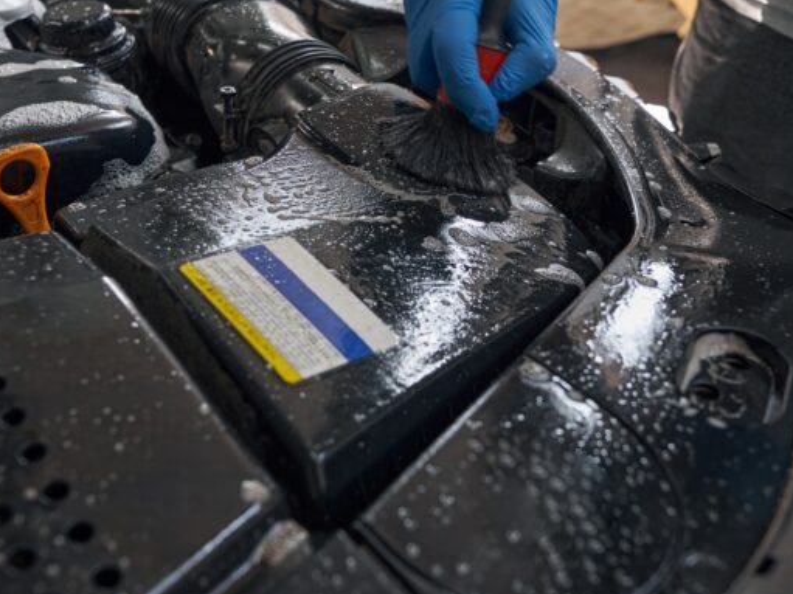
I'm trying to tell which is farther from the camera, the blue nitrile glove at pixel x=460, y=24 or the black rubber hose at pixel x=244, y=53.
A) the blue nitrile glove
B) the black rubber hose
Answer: B)
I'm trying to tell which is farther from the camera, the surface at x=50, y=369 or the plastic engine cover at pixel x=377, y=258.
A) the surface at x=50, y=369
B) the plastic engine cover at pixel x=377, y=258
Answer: B)
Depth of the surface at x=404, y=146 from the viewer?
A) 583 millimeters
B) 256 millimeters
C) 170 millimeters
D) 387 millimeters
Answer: A)
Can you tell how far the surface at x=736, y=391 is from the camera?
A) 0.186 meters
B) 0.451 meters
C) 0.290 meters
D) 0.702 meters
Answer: B)
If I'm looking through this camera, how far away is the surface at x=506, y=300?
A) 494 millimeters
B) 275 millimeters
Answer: A)
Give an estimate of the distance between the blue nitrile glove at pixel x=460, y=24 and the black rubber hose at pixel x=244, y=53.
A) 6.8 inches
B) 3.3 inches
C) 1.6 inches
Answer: A)
